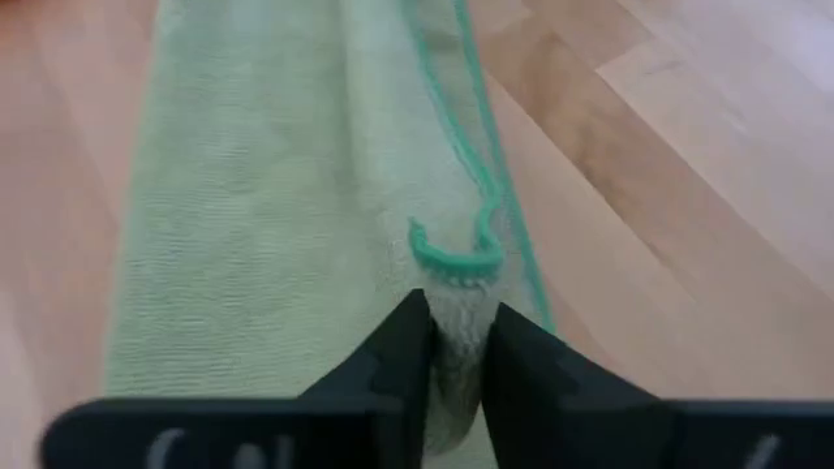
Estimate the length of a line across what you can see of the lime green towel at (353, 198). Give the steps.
Physical span ≈ 16.5 cm
Edges: (130, 198), (512, 198)
Span in pixels = 512 − 130 = 382 px
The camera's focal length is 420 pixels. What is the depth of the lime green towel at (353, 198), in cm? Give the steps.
Distance from the camera = focal length × physical span ÷ span in pixels = 420 × 16.5 ÷ 382 = 18.1 cm
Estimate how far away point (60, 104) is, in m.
0.206
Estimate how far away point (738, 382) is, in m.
0.162
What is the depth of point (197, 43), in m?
0.208
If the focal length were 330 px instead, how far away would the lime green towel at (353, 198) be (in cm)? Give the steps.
Distance from the camera = focal length × physical span ÷ span in pixels = 330 × 16.5 ÷ 382 = 14.3 cm
